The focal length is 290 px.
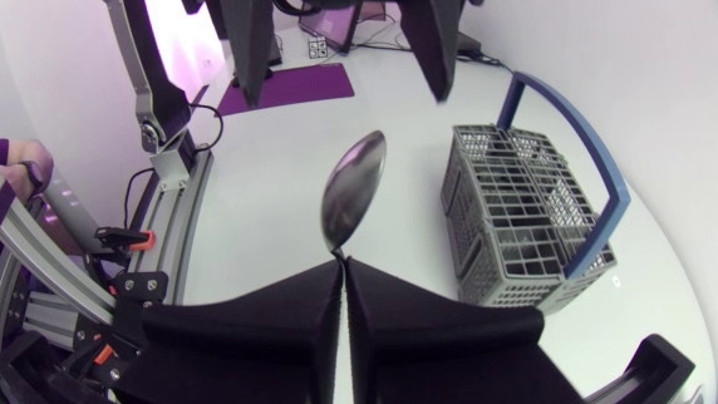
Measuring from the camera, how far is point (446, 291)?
317 millimetres

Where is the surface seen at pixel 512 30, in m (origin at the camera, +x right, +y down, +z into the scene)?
(0.526, -0.567, 0.730)

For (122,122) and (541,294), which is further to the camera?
(122,122)

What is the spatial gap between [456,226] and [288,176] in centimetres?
27.4

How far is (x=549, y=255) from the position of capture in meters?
0.208

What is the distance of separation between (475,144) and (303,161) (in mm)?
289

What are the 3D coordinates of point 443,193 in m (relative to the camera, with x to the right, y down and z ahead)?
(0.119, -0.011, 0.388)

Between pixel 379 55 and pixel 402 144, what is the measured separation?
1.711ft

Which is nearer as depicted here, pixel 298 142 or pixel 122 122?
pixel 298 142

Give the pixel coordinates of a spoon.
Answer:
[353,197]

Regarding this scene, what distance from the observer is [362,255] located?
35.5 centimetres

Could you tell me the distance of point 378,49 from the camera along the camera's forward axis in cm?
92.1

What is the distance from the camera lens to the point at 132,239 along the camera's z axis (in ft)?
0.974

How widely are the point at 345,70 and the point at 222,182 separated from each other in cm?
51.2

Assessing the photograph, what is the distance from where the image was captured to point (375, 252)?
1.174ft

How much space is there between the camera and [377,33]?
42.76 inches

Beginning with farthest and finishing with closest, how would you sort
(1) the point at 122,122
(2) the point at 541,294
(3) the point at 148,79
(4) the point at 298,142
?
1. (1) the point at 122,122
2. (4) the point at 298,142
3. (3) the point at 148,79
4. (2) the point at 541,294

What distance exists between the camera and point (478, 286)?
0.254 m
